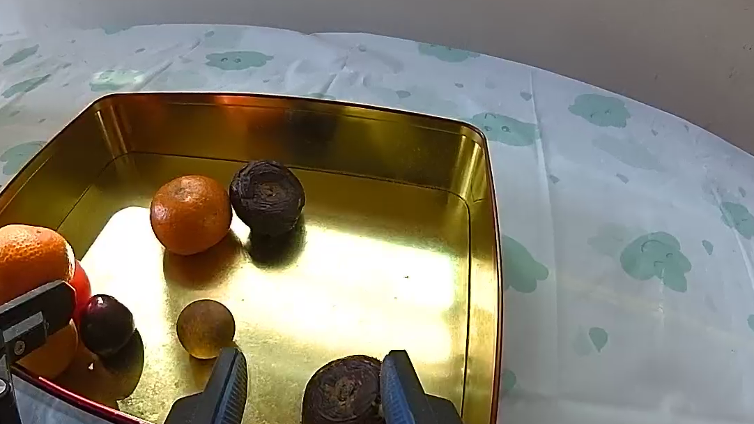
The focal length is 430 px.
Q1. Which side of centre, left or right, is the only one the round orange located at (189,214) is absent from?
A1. Right.

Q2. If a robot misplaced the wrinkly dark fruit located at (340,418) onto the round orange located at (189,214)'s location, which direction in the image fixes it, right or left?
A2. Right.

